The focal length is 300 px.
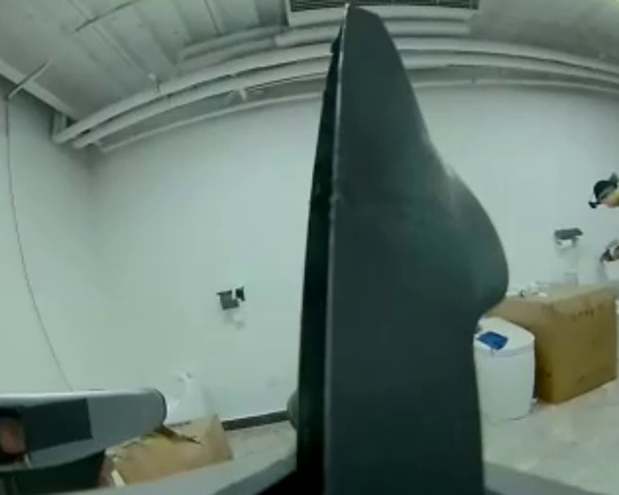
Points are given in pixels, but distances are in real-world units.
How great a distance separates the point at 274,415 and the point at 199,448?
1151mm

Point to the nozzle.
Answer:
[390, 325]

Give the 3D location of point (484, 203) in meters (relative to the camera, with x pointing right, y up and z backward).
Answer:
(1.381, 0.396, -2.135)

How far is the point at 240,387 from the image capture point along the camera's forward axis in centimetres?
210.7

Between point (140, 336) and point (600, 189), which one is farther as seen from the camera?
point (140, 336)

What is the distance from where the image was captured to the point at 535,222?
208.1 centimetres

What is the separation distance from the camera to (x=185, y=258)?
223.1cm

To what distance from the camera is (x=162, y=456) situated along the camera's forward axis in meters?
0.805

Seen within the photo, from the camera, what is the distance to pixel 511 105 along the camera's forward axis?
7.265ft

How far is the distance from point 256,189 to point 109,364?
1757mm

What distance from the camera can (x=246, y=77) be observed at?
2.025m

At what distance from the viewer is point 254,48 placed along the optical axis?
1914 mm

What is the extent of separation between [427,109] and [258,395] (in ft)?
8.709

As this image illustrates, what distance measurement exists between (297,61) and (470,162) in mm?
1516

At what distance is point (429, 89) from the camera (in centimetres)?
227.6

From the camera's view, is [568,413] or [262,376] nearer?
[568,413]

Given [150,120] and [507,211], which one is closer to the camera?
[507,211]

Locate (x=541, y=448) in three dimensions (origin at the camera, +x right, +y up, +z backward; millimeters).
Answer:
(1079, -936, -928)
